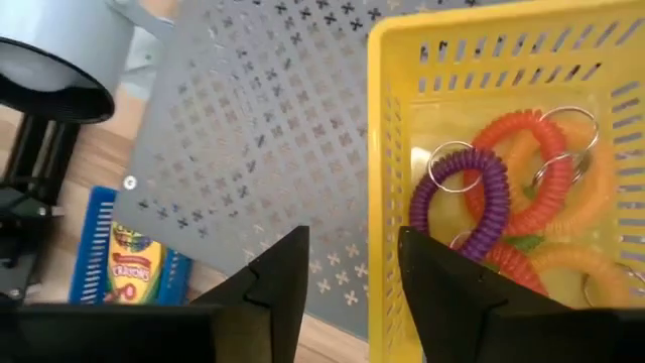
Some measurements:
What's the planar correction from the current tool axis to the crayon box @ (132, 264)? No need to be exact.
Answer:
left by 9 inches / down by 6 inches
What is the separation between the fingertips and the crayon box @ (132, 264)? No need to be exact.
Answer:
13 inches
